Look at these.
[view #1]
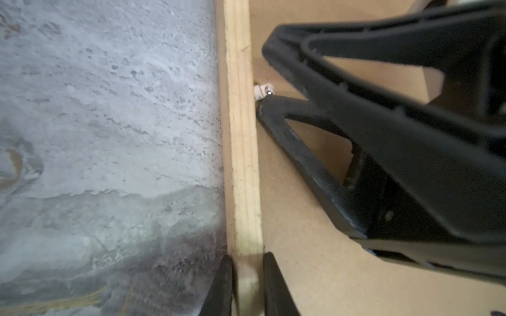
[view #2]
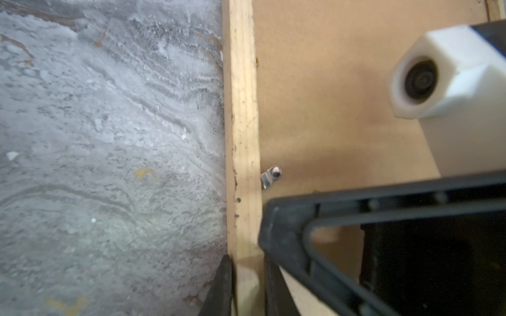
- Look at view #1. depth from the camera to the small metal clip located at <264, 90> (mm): 107
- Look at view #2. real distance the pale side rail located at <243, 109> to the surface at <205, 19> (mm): 66
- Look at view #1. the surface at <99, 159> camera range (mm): 85
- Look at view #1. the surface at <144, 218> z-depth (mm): 90
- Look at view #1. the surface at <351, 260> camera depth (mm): 119
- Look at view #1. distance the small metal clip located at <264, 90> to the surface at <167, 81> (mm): 55
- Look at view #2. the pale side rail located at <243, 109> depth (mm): 91
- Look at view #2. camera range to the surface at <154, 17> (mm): 102
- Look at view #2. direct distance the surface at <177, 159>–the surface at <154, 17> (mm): 78
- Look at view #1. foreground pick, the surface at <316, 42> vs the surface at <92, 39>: surface at <316, 42>
